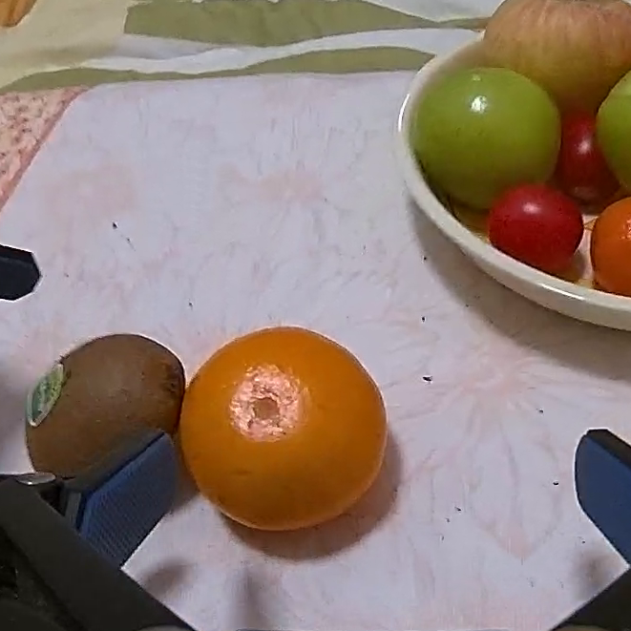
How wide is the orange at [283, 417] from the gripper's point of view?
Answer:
approximately 57 mm
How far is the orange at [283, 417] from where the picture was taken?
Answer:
approximately 182 mm
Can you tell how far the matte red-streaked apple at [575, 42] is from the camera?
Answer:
approximately 261 mm
